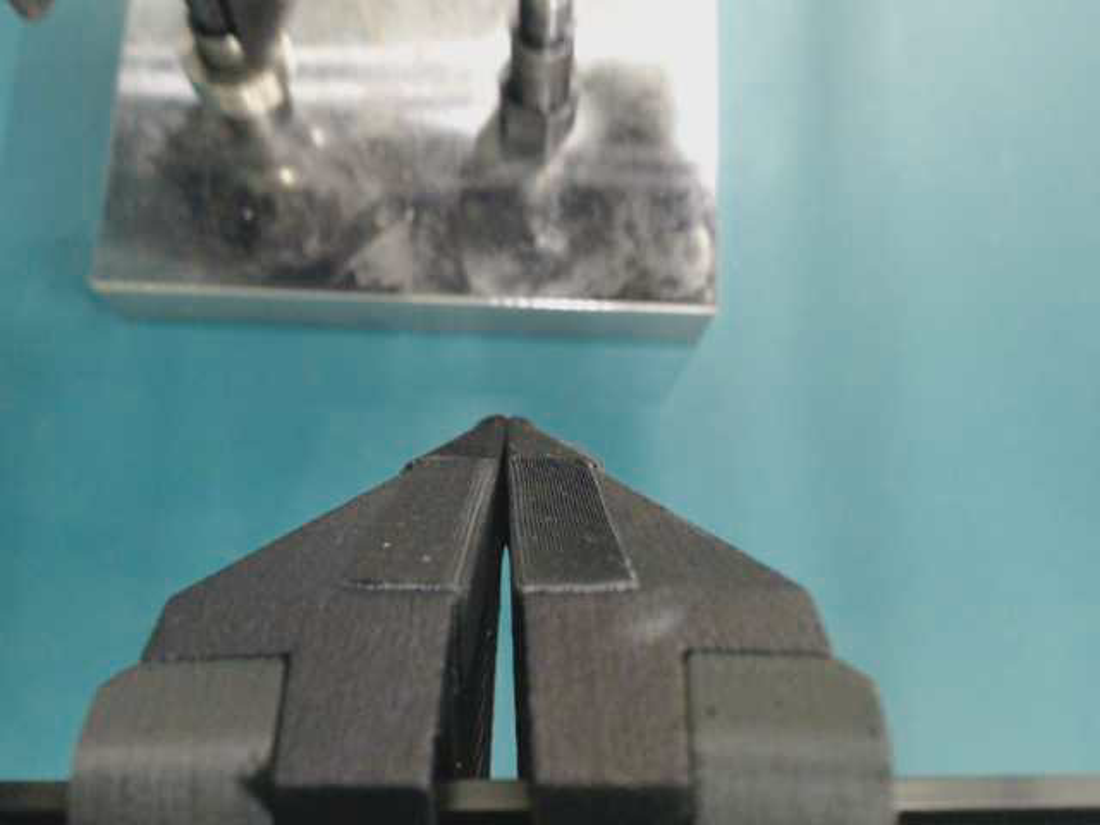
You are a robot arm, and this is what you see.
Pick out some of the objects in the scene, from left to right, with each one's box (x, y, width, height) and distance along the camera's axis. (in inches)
silver metal block: [91, 0, 627, 339], 10.1 in
metal bolt: [500, 96, 76, 66], 10.0 in

